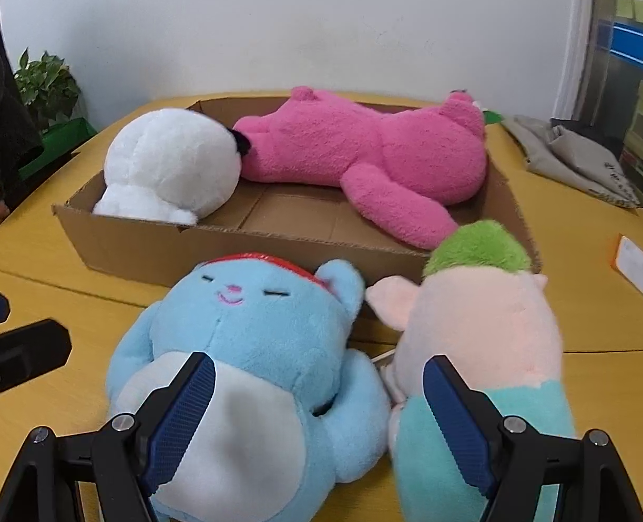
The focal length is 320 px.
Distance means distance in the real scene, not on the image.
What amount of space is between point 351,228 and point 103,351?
0.269 metres

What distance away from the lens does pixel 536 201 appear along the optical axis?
0.418 metres

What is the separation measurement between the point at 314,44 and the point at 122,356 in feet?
2.820

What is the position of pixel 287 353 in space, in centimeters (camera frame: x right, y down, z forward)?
(-1.6, 4.3, 14.5)

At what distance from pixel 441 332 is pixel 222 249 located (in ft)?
0.513

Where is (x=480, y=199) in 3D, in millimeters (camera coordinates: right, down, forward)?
(184, -72, 339)

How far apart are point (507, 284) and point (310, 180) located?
0.269 m

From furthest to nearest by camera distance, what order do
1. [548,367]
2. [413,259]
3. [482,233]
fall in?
[413,259], [482,233], [548,367]

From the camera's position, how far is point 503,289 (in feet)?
0.448

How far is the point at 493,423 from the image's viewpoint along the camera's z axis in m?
0.069

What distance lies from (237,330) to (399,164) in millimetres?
251

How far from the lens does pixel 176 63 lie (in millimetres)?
785

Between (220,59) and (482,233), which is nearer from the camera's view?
(482,233)

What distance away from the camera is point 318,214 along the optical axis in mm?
351

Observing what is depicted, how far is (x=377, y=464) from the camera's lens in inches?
6.93

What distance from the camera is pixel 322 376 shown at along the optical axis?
0.153m

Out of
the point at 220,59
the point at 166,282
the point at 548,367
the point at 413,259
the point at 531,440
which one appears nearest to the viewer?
the point at 531,440

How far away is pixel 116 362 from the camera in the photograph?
16.8 cm

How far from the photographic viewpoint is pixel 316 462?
0.408ft

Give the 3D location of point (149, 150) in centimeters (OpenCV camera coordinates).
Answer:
(-16.4, -10.7, 26.4)

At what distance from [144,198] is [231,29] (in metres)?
0.746

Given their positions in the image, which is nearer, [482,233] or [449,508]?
[449,508]

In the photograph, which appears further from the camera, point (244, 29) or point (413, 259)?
point (244, 29)
